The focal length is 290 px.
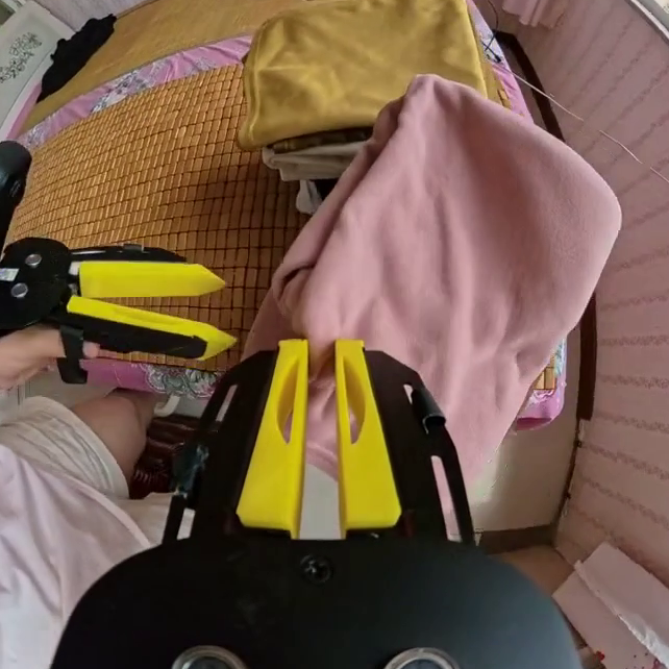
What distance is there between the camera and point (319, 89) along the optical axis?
0.839 feet

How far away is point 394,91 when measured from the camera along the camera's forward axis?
257 millimetres

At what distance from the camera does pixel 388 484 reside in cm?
6.4

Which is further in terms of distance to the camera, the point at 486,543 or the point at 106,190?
the point at 486,543

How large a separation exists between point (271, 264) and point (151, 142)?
0.491 metres

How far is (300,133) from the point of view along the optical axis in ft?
0.910

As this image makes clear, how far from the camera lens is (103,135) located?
56.4cm

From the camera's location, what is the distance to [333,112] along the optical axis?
26.0cm

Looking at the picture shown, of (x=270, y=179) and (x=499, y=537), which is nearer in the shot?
(x=270, y=179)

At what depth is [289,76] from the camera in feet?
0.828

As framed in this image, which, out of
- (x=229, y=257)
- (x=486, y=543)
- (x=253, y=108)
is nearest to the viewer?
(x=253, y=108)

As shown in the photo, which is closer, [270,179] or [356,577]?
[356,577]

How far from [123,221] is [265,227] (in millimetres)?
355

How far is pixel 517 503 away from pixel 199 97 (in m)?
1.678

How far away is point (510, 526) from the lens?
35.03 inches

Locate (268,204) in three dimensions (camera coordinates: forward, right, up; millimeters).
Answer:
(508, -122, 244)

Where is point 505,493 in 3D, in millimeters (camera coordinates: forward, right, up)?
(905, 658, -595)

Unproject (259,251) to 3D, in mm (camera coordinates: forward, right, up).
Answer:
(503, -134, 150)

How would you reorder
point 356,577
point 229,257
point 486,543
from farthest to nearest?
point 486,543 → point 229,257 → point 356,577

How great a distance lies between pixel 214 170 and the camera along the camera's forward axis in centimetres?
52.3

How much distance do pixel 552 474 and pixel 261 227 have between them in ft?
4.319

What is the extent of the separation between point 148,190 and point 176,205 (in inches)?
4.12
